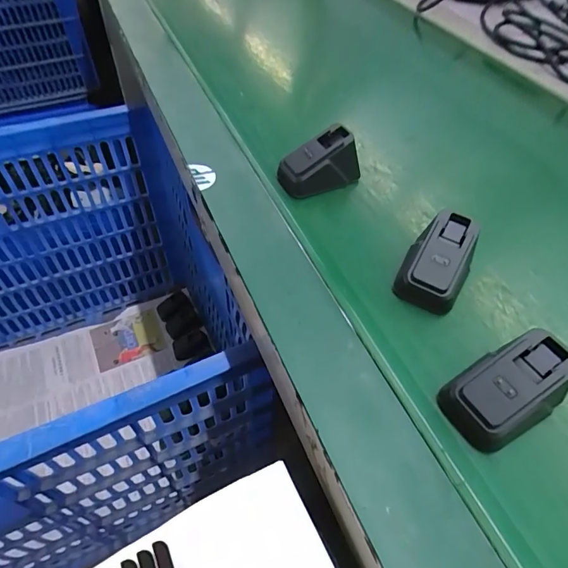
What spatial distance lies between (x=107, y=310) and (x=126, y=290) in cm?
5.8

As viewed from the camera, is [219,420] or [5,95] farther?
[5,95]

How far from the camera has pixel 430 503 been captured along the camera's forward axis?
20.2cm

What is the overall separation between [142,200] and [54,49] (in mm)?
729

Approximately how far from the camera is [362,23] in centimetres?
87.4

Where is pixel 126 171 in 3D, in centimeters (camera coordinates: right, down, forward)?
(-25.3, -18.2, 65.9)

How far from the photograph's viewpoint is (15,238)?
671 millimetres

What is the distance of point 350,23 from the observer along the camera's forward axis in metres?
0.877

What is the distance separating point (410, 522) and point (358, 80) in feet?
3.432

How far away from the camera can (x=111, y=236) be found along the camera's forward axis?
74.6 cm

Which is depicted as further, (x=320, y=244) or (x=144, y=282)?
(x=144, y=282)

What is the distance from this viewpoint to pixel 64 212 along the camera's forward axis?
2.241ft

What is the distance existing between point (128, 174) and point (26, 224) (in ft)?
0.614

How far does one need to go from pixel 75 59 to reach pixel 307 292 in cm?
119.5

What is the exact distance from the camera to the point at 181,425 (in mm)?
407

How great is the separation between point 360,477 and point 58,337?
0.757 m

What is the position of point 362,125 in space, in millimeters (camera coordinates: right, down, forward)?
(217, -441, 1142)

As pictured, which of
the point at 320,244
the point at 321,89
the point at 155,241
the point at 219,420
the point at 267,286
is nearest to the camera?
the point at 267,286

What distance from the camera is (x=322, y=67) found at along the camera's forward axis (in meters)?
0.966

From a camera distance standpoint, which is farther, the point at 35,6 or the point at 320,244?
the point at 35,6

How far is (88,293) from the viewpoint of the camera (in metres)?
0.809

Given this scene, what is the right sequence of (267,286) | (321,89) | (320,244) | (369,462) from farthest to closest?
(321,89)
(320,244)
(267,286)
(369,462)

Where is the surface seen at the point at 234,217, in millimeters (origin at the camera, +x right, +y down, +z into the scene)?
(-40, -53, 327)
